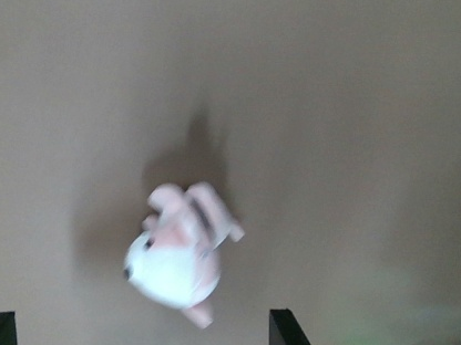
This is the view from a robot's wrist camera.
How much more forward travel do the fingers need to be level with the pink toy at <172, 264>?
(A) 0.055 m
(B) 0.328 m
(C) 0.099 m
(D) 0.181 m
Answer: B
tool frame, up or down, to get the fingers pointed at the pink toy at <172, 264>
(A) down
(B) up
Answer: A
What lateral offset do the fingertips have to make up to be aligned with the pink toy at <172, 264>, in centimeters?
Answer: 1.5 cm to the right
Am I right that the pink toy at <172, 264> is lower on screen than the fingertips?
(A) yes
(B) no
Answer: B
